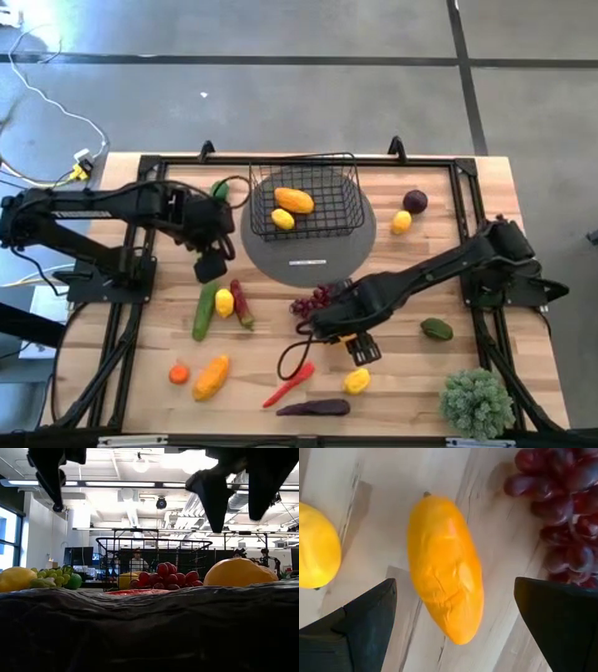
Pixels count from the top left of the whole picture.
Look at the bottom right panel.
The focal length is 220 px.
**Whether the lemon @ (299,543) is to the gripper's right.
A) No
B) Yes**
A)

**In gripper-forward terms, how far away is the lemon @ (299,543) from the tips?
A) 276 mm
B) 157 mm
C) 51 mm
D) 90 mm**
C)

